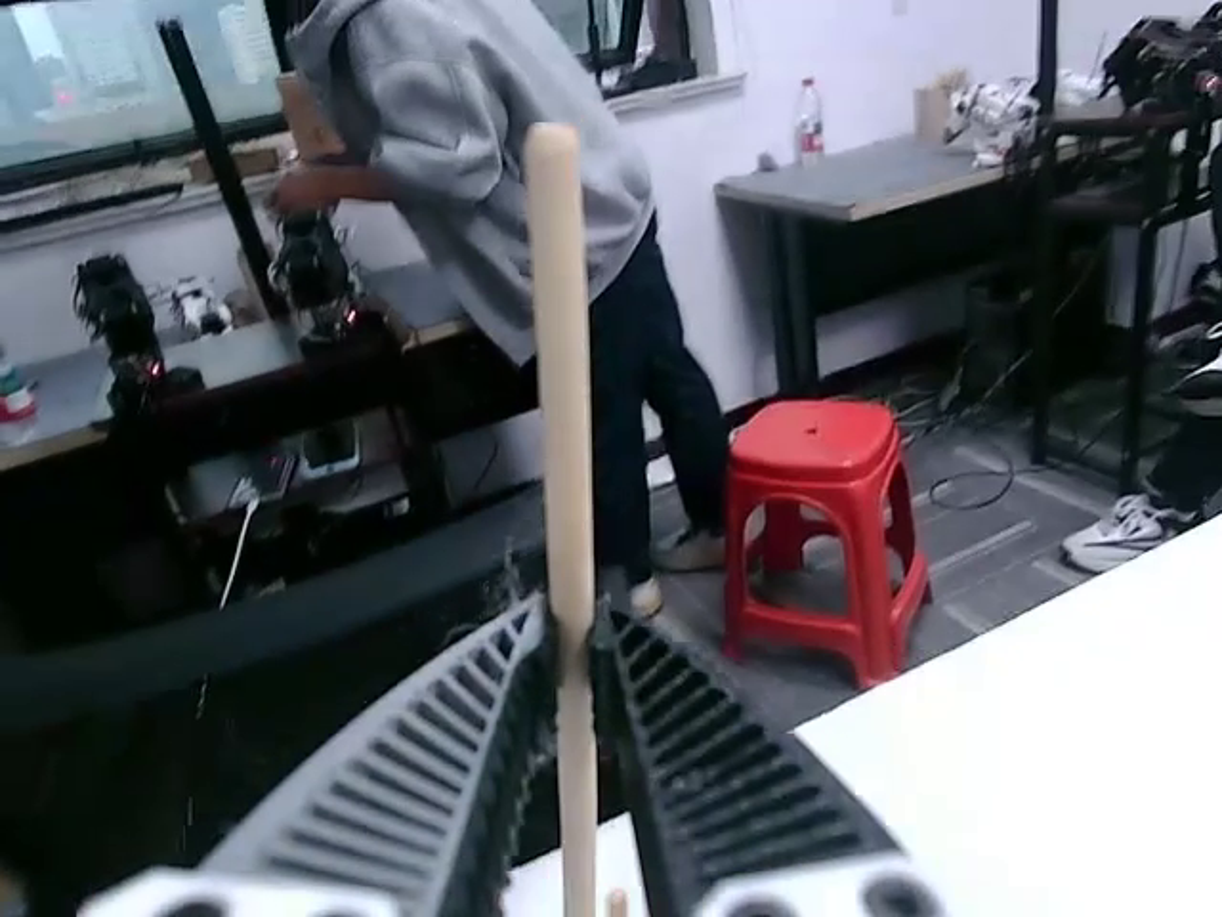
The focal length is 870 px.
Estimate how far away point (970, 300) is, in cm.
224.4
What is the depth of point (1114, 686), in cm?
45.7
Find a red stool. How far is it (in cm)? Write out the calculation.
Location: (825, 457)
Edges: (827, 648), (831, 401)
Size in the image = √((831 - 827)² + (648 - 401)²) = 247 px
Actual size ≈ 47.1 cm
Depth = focal length × actual size / size in the image = 870 × 47.1 / 247 = 165.9 cm
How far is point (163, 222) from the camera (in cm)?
201.9
